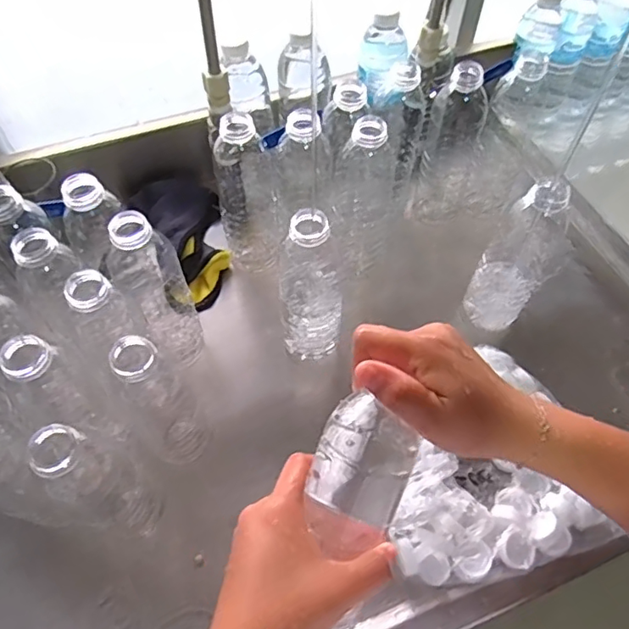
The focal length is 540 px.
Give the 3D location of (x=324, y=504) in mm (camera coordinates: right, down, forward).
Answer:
(6, 120, 344)

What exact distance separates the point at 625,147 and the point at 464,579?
0.912 m

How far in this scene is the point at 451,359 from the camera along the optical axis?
0.316 meters

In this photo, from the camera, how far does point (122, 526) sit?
1.672 feet

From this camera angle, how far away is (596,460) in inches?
12.64

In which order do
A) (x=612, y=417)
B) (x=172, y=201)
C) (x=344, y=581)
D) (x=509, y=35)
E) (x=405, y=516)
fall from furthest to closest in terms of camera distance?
(x=509, y=35)
(x=172, y=201)
(x=612, y=417)
(x=405, y=516)
(x=344, y=581)

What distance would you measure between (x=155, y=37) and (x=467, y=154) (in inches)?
17.07

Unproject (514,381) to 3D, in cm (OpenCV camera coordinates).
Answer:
(20.6, 6.9, 56.2)

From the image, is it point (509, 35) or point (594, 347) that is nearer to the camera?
point (594, 347)

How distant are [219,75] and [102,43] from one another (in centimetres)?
24.7

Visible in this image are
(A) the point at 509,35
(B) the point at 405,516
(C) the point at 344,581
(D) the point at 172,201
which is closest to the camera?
(C) the point at 344,581

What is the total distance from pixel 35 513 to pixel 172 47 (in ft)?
1.942

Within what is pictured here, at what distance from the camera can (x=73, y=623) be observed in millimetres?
474

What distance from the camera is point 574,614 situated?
1.151 m

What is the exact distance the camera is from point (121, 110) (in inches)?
28.99

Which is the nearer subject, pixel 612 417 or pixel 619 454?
pixel 619 454

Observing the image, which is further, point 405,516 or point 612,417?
point 612,417

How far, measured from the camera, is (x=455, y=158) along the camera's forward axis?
676mm

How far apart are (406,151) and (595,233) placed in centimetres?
27.5

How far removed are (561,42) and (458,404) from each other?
2.285 ft

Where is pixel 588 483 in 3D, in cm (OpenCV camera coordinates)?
(16.5, 10.2, 32.7)

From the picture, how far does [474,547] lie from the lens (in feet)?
1.568

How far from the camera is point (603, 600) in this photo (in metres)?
1.138
